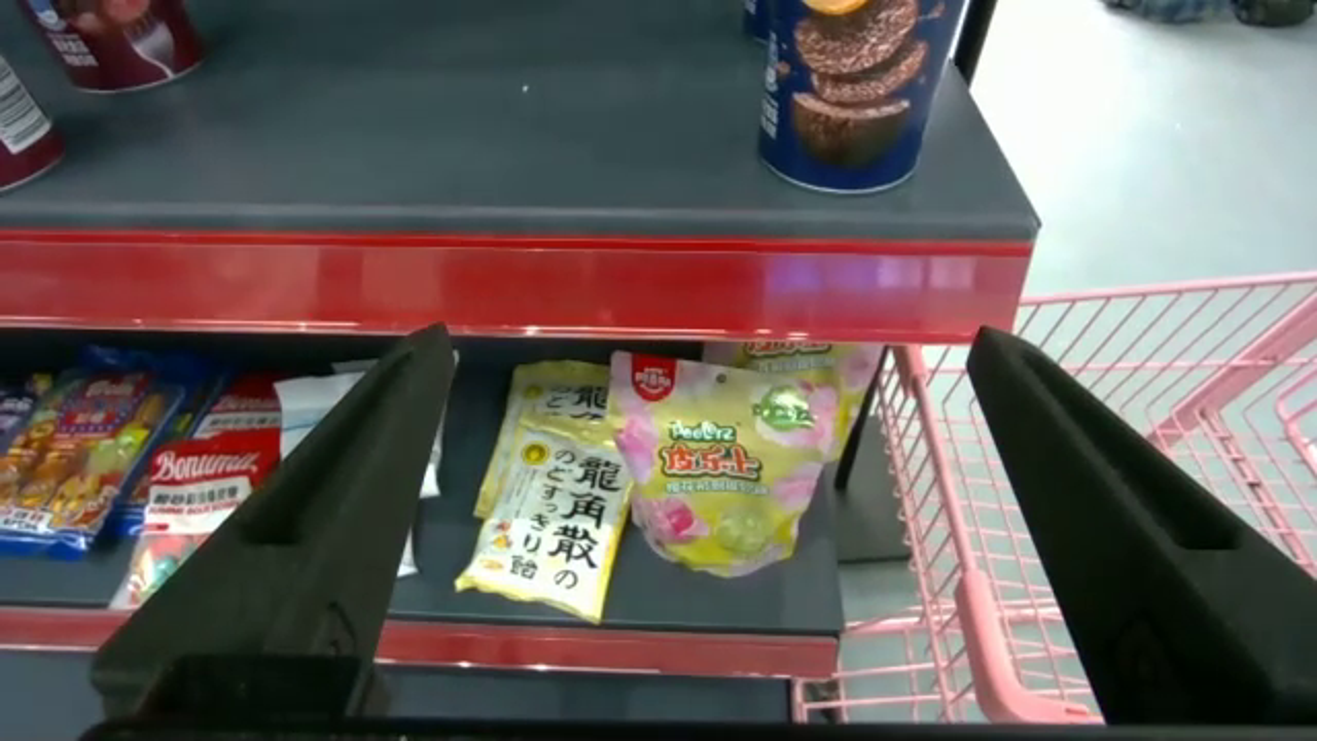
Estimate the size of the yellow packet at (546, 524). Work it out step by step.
True size: about 15.6 cm
Opposite edges: (528, 600), (569, 437)
Apparent size = sqrt((569 - 528)^2 + (600 - 437)^2) = 168 px
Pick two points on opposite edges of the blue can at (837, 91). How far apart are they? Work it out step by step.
True size: about 5.8 cm
Opposite edges: (765, 86), (932, 99)
Apparent size = sqrt((932 - 765)^2 + (99 - 86)^2) = 168 px
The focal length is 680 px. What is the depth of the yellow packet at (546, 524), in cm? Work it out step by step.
Depth = focal length * true size / apparent size = 680 * 15.6 / 168 = 63.1 cm
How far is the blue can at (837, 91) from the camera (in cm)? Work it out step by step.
Depth = focal length * true size / apparent size = 680 * 5.8 / 168 = 23.5 cm
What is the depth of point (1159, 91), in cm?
222.6
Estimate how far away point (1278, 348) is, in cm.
54.9
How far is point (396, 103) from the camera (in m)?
0.32
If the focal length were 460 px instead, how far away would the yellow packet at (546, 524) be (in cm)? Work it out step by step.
Depth = focal length * true size / apparent size = 460 * 15.6 / 168 = 42.7 cm
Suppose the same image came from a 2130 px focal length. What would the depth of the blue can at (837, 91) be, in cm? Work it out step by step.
Depth = focal length * true size / apparent size = 2130 * 5.8 / 168 = 73.5 cm
